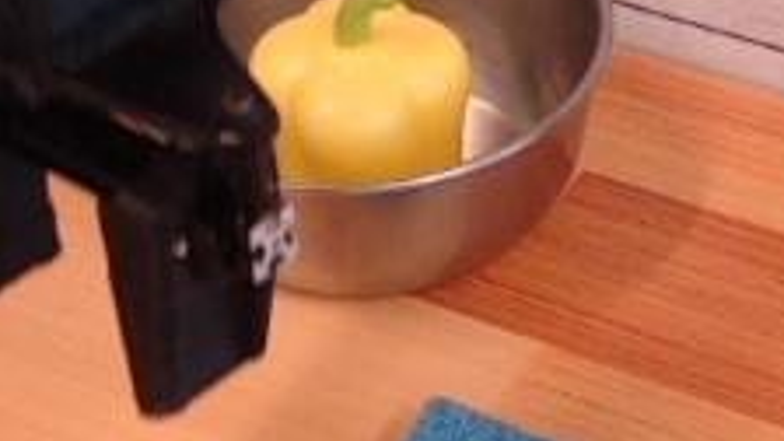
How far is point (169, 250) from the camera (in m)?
0.345
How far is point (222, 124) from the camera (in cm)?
33.3
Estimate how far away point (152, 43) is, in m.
0.351
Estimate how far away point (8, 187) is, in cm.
40.3
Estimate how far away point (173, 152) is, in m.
0.347
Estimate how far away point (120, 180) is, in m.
0.358
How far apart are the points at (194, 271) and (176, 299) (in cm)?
0.5
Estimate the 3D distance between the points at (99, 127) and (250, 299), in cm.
4.0
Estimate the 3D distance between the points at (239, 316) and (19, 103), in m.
0.053
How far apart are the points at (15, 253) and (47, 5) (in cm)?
8.6
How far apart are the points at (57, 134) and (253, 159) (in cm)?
4.5
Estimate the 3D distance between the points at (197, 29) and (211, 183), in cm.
2.8
